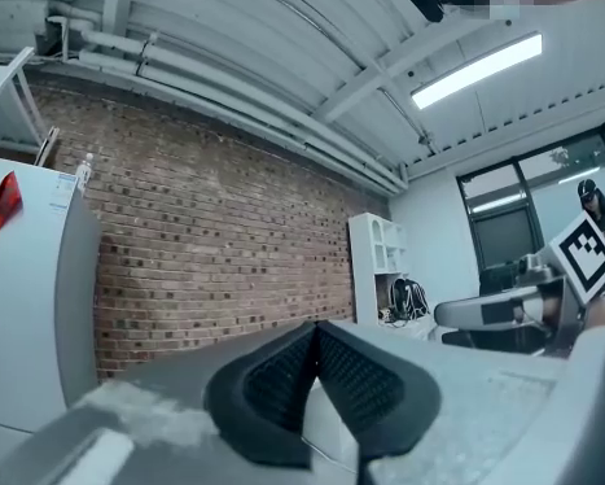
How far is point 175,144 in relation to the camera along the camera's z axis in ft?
3.731

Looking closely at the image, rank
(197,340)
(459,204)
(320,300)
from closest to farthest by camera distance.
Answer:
1. (197,340)
2. (320,300)
3. (459,204)

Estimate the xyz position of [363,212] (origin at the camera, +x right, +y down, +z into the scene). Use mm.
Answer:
(790, -387, 2433)

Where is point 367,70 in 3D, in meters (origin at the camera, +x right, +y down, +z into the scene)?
(0.534, -1.401, 1.198)

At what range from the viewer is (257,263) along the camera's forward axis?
1411 millimetres

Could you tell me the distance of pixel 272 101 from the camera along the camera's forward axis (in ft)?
3.956

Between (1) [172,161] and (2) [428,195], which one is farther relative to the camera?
(2) [428,195]

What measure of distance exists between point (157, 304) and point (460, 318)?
130.1 cm

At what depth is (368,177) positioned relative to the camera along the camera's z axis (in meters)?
2.333

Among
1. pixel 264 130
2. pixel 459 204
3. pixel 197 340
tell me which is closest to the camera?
pixel 197 340

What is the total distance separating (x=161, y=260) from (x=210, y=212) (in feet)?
1.450

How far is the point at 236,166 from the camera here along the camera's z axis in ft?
4.666

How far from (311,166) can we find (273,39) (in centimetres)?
124.0

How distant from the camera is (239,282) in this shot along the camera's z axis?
51.27 inches

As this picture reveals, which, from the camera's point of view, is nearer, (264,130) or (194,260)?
(194,260)

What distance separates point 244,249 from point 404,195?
2.541 metres

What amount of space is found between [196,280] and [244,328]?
0.451 meters

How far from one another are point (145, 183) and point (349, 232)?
1.918 metres

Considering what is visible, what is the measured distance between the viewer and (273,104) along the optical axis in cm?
122.3

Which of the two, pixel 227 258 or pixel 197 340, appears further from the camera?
pixel 227 258

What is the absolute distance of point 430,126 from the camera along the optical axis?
5.980 ft

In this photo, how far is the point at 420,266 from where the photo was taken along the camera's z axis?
2.479m

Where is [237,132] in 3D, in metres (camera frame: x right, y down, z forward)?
(-0.564, -0.928, 1.470)
